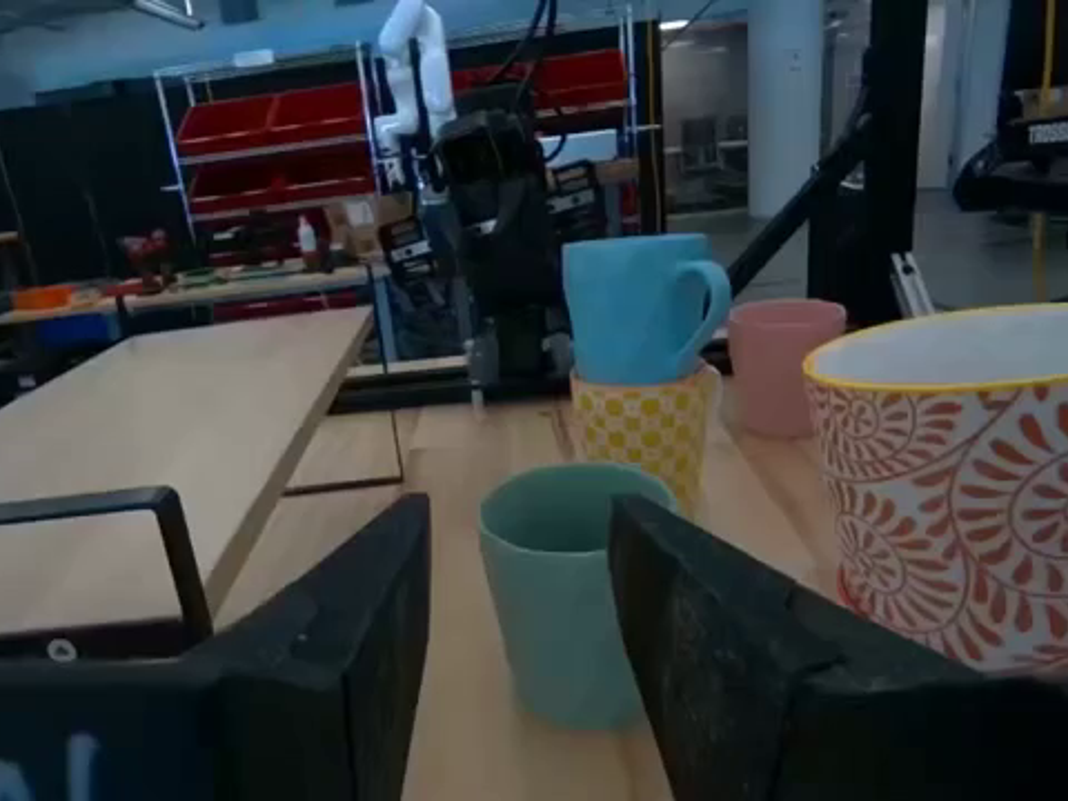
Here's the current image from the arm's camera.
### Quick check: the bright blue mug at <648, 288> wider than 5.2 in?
no

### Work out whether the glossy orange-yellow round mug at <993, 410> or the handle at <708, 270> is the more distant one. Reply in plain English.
the handle

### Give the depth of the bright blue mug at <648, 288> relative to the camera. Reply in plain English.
Estimated at 15.4 in.

